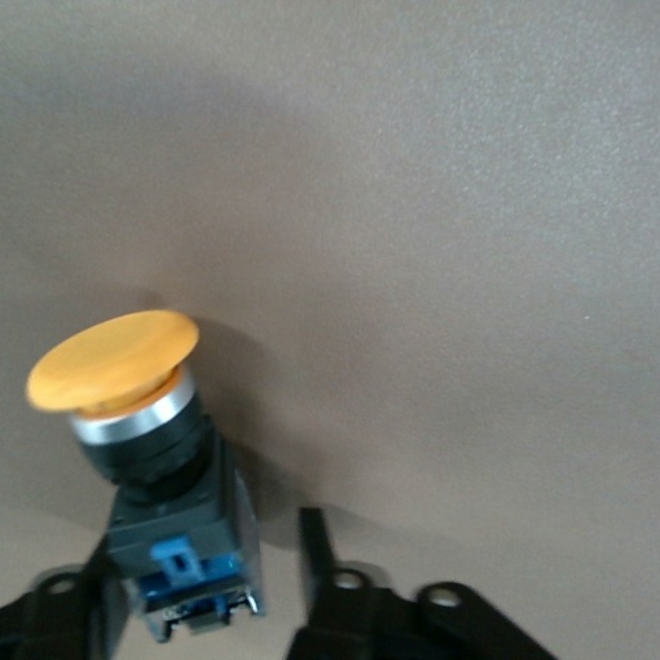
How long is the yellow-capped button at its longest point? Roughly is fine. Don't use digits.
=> thirty-nine millimetres
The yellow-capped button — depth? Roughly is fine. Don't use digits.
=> one hundred thirteen millimetres
